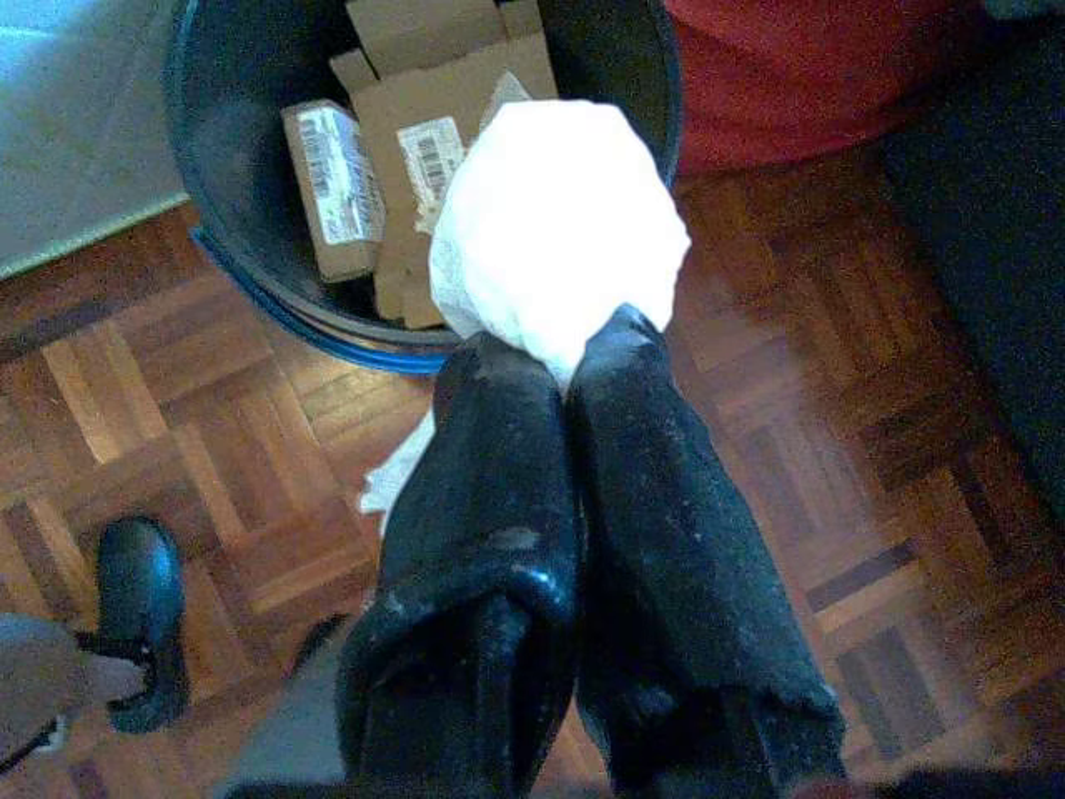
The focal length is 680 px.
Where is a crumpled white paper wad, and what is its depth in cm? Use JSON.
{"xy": [558, 233], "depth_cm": 8.1}
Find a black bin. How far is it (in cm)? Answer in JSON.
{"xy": [252, 283], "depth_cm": 42.5}
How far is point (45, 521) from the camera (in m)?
0.66
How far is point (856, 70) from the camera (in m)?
0.57
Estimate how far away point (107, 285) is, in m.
0.67
